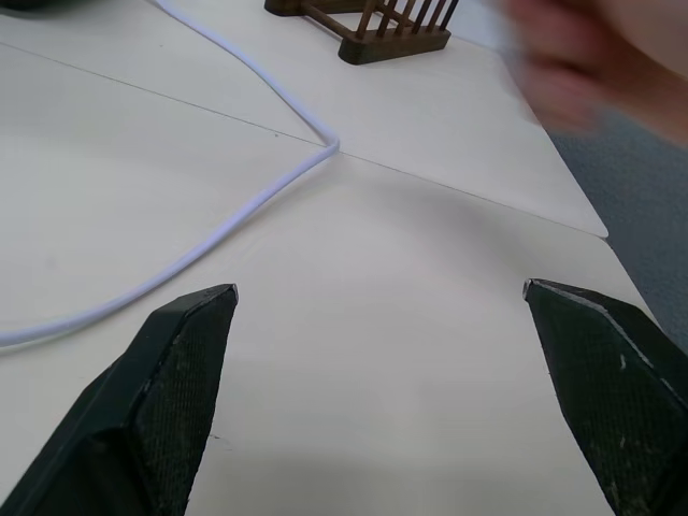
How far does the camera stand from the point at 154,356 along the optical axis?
0.217 feet

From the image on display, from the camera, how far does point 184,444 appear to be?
7.2cm

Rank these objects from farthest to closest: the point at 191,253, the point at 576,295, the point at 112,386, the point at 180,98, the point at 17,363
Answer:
the point at 180,98, the point at 191,253, the point at 17,363, the point at 576,295, the point at 112,386

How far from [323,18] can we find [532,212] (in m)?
0.280

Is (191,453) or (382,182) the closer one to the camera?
(191,453)

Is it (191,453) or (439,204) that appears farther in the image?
(439,204)

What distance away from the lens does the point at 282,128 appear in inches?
10.69

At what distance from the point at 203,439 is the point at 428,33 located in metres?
0.493

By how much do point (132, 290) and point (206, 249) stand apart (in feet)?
0.117

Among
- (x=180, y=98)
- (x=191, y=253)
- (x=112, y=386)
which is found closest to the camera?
(x=112, y=386)

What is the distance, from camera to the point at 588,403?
0.077 meters

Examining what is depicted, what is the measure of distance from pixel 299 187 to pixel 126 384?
180 millimetres

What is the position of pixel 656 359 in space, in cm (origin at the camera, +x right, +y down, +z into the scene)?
(4.8, 1.5, 6.3)

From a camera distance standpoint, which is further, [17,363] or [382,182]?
[382,182]

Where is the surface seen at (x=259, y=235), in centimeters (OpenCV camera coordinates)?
(-3.6, -1.0, 19.5)

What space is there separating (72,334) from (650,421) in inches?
5.89

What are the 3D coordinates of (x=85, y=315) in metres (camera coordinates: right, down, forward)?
(-0.082, 0.019, 0.137)

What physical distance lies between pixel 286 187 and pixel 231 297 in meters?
0.137

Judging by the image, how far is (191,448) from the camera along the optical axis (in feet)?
0.249

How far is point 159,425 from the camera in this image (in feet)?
0.207

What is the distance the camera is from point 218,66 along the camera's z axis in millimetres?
303

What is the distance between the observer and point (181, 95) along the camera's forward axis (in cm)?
26.2

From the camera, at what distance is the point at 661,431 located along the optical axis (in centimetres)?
6.0
